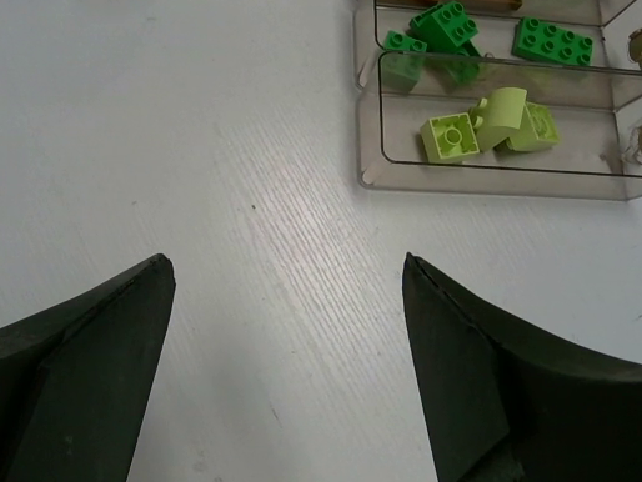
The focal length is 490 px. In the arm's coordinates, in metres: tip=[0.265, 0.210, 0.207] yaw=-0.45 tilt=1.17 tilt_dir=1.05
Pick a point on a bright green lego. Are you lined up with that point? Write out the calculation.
Bright green lego: at (450, 140)
Spot straight below the gripper: (255, 313)
Offset right in the image ≈ 0.140 m
Offset up in the image ≈ 0.130 m
Image right, in the arm's axes = (cos(yaw), sin(yaw)) = (cos(-0.45), sin(-0.45)) = (0.900, -0.435)
Image up, in the arm's axes = (-sin(yaw), cos(yaw)) = (0.435, 0.900)
Move = offset right × image right + offset up × image up = 0.140 × (0.900, -0.435) + 0.130 × (0.435, 0.900) = (0.183, 0.056) m
New position = tip + move = (0.265, 0.210) + (0.183, 0.056) = (0.448, 0.266) m
Length of the move = √(0.183² + 0.056²) = 0.191 m
Lined up (within 0.02 m)? 0.191 ≥ 0.02, so no
